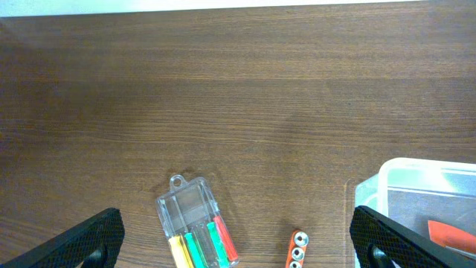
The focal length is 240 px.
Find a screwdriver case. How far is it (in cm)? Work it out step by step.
Position in the image: (201, 243)
Edge pixels: (166, 236), (219, 214)
Size in the image = sqrt((219 - 166)^2 + (236 - 214)^2) = 57 px
Real size ≈ 7.3 cm
Distance from the camera = focal length * real size / size in the image = 240 * 7.3 / 57 = 30.7 cm
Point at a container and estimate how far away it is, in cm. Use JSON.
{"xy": [420, 190], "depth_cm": 29.8}
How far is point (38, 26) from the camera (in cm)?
46.4
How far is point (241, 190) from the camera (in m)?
0.321
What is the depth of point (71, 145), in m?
0.369
